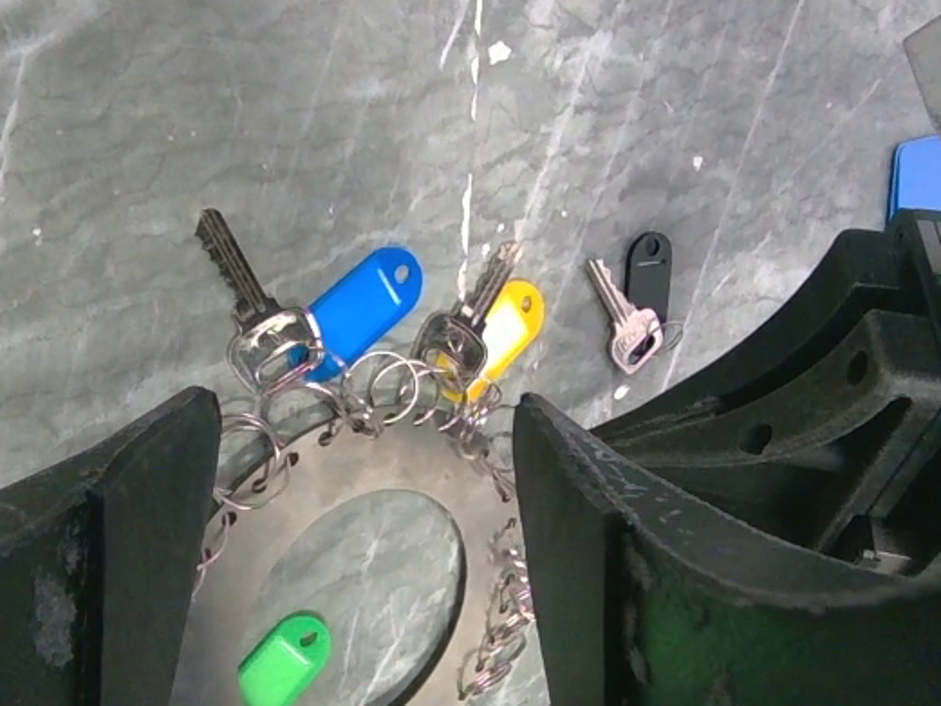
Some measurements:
(1) For someone behind the camera facing the same way, is the green tag located at (277,668) on their right-hand side?
[1] yes
[2] no
Solution: 2
(2) Between saying the green tag located at (277,668) is on the photo's right and saying it is on the photo's left, which is accurate, the first or the second?
[1] the first
[2] the second
Solution: 2
